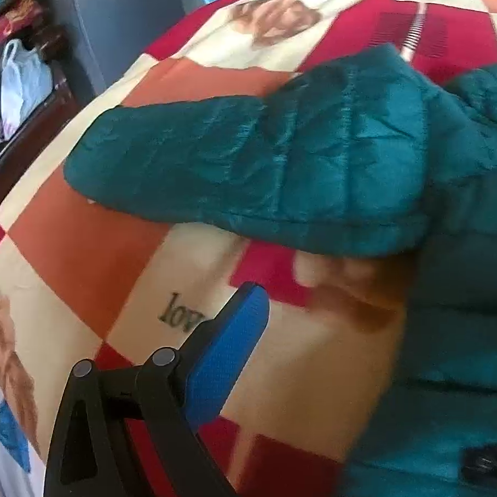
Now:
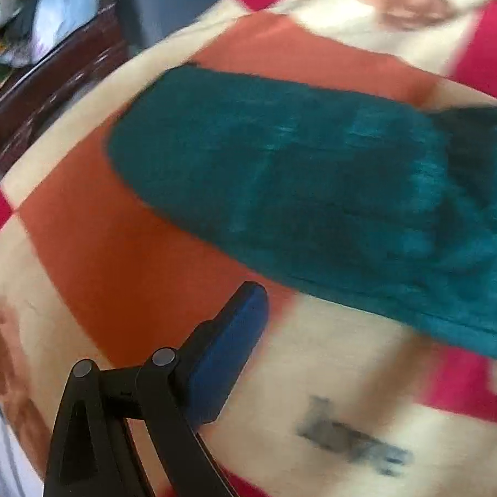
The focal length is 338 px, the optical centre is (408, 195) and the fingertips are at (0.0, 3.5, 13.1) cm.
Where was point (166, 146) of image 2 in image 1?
[99, 159]
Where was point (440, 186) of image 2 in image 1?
[248, 135]
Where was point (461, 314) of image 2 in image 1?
[248, 211]
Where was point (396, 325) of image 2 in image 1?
[225, 236]
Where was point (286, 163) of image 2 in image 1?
[163, 149]
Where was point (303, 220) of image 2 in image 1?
[165, 178]
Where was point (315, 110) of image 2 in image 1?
[187, 114]
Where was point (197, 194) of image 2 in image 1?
[115, 180]
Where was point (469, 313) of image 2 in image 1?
[252, 209]
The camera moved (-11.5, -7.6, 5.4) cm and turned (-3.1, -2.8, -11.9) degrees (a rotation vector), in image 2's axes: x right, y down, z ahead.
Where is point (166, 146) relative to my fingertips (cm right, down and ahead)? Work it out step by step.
Match in image 1: (99, 159)
Lens distortion: too large to triangulate
Estimated depth ≈ 17.8 cm
Right of the camera ≈ -15.8 cm
Down from the camera ≈ -3.2 cm
Offset = (right, down, depth) - fingertips = (-15.8, -3.2, 17.8) - (0.0, 3.5, 13.1) = (-15.8, -6.7, 4.7) cm
Between the fingers? no
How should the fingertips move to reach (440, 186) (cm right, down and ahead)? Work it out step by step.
Match in image 1: (248, 135)
Lens distortion: too large to triangulate
Estimated depth ≈ 18.3 cm
Right of the camera = (x - centre x) × depth / focal length = (440 - 408) × 18.3 / 338 = 1.7 cm
Down from the camera = (y - centre y) × depth / focal length = (186 - 195) × 18.3 / 338 = -0.5 cm
Offset = (right, down, depth) - fingertips = (1.7, -0.5, 18.3) - (0.0, 3.5, 13.1) = (1.7, -4.0, 5.2) cm
Between the fingers? no
